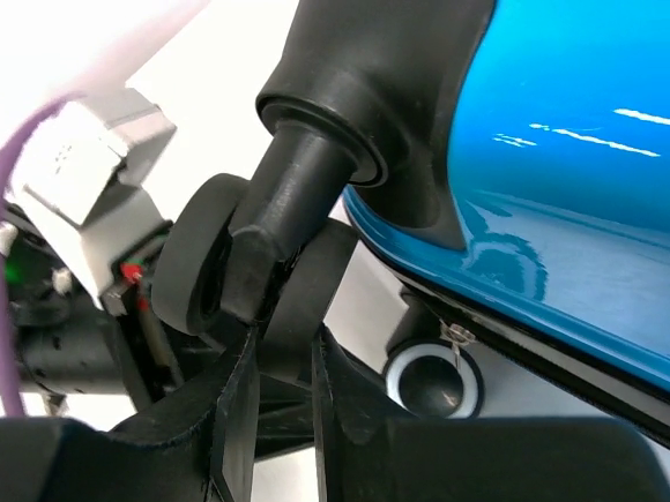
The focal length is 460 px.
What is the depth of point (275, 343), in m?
0.141
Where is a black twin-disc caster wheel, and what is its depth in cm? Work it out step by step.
Position in the image: (186, 285)
Endpoints: (165, 244), (225, 258)
Apparent size = √((225 - 165)² + (258 - 244)²) = 62 px
Actual size ≈ 1.9 cm
Distance = focal length × actual size / apparent size = 460 × 1.9 / 62 = 14.1 cm
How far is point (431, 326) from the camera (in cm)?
27.4
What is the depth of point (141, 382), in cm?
18.0
